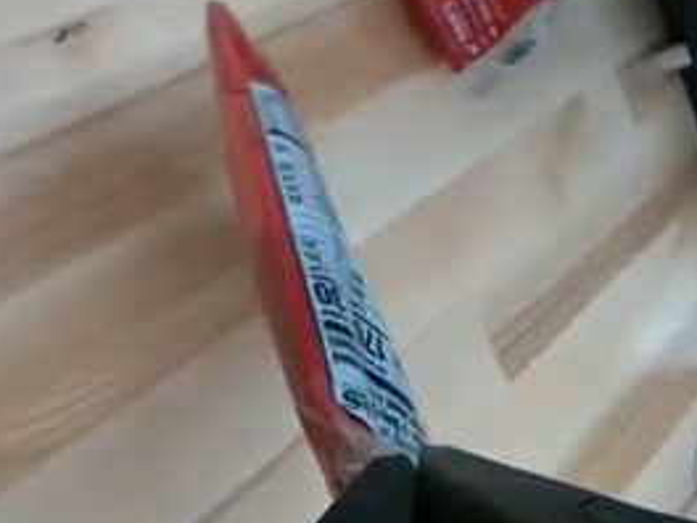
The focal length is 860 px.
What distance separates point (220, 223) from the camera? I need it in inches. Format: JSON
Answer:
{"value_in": 11.2}
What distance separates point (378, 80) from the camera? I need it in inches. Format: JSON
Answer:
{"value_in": 13.5}
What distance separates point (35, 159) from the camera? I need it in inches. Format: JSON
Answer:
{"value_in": 9.7}
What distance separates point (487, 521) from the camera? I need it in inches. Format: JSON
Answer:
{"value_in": 3.1}
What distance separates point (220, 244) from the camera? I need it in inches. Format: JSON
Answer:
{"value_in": 11.1}
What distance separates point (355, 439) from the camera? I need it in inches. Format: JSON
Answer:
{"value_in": 4.7}
